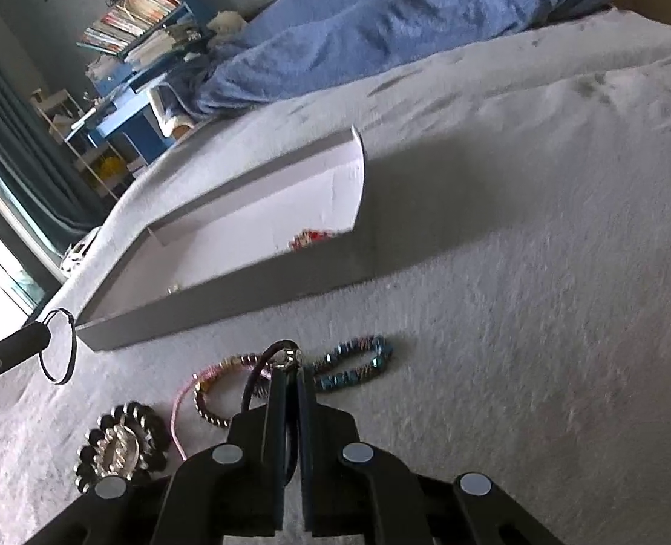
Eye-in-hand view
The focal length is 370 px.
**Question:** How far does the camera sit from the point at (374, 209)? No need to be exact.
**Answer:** 29 centimeters

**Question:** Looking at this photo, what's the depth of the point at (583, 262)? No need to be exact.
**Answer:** 16 centimeters

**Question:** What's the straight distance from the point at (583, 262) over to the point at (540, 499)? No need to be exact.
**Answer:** 12 centimeters

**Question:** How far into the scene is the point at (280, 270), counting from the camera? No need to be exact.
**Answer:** 22 centimeters

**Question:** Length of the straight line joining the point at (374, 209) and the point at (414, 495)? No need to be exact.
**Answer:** 24 centimeters

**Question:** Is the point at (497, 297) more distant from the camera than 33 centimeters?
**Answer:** No

